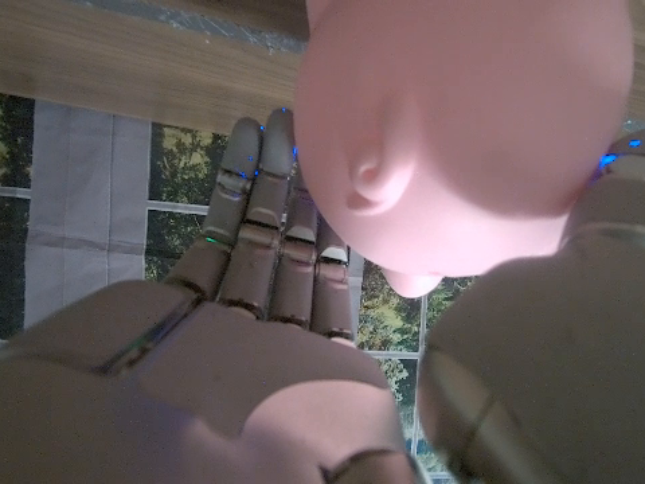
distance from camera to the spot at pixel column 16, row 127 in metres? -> 0.437 meters
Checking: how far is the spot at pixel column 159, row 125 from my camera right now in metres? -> 0.449 meters
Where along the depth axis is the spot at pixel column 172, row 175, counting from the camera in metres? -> 0.454 meters
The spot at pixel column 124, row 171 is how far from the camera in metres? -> 0.447 meters
